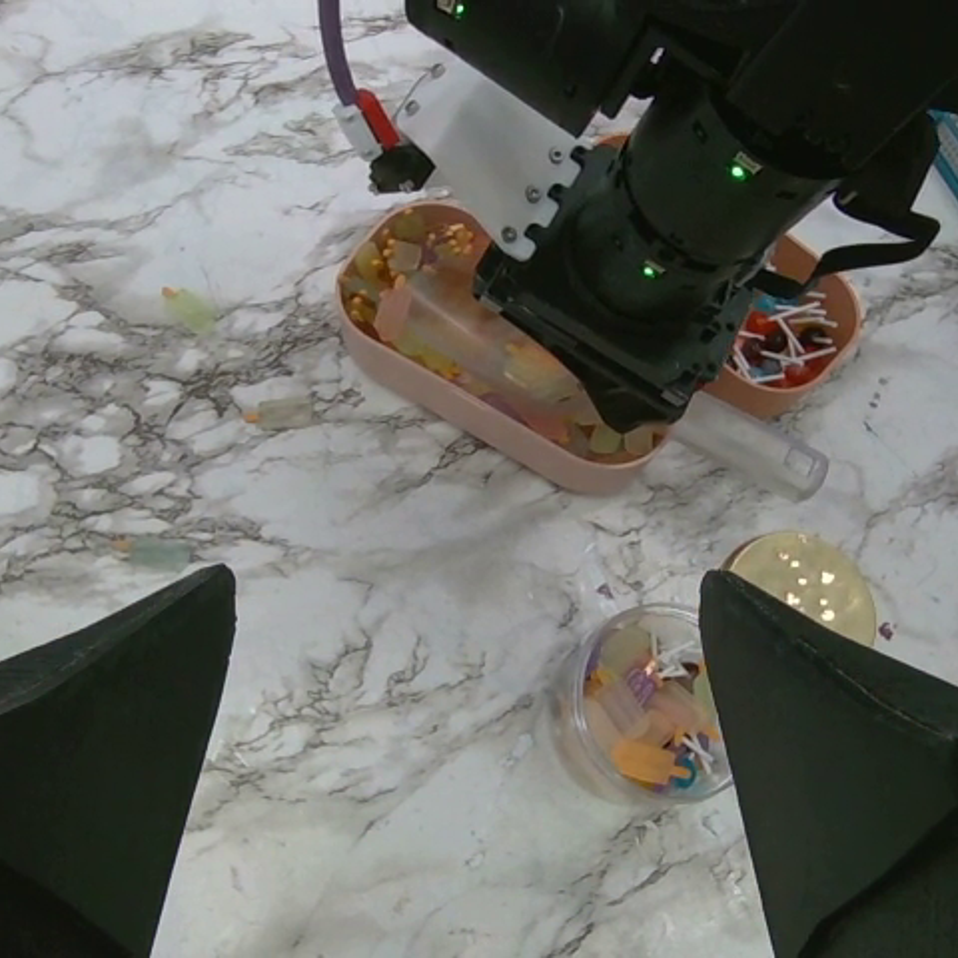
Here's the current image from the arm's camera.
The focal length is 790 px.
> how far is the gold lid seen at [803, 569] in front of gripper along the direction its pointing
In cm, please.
14.9 cm ahead.
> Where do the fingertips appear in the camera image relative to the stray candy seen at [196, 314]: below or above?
The fingertips appear below the stray candy seen at [196, 314] in the camera image.
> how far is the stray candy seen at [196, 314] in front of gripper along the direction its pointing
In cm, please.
27.1 cm ahead.
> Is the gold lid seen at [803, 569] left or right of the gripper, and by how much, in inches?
Close to 6.5 in to the right.
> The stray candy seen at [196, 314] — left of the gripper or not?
Yes
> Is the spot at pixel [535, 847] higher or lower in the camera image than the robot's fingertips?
The spot at pixel [535, 847] is lower in the camera image.
